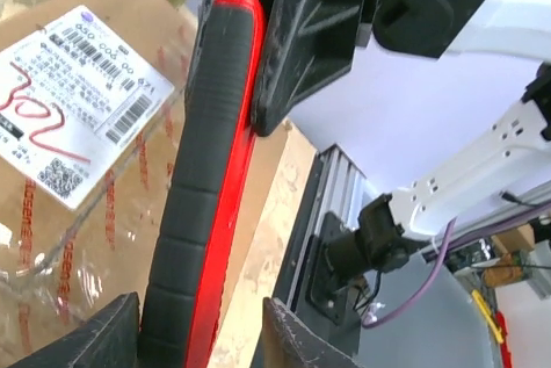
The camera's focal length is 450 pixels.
From the camera's viewpoint, should the red-and-black utility knife at x=182, y=305 be moved left or right to close the sideways gap to the white label at x=60, y=102?
Answer: Left.
If the red-and-black utility knife at x=182, y=305 were turned to face away from the white label at x=60, y=102, which way would it face in the image, left or right?
Answer: Right.
Measuring distance in pixels from the image's bottom edge, which of the red-and-black utility knife at x=182, y=305 or the white label at x=60, y=102 is farther?
Answer: The white label.
If the gripper ignored the item closer to the image's bottom edge, which of the white label at x=60, y=102 or the red-and-black utility knife at x=182, y=305 would it pick?
Answer: The white label.
